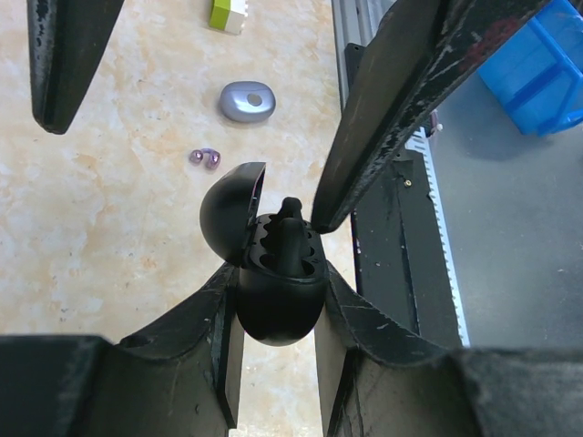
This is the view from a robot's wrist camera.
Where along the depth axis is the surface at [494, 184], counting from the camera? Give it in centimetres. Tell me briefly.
Roughly 56.7 cm from the viewpoint.
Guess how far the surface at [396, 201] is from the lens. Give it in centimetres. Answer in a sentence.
The depth is 47.9 cm.
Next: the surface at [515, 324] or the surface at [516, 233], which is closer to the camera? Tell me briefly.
Going with the surface at [515, 324].
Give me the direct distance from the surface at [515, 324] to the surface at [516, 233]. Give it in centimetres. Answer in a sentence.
They're about 13.3 cm apart.
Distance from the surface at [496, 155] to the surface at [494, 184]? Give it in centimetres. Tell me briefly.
About 6.0 cm apart.
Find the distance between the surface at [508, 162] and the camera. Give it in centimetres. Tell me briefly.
Roughly 60.3 cm from the viewpoint.
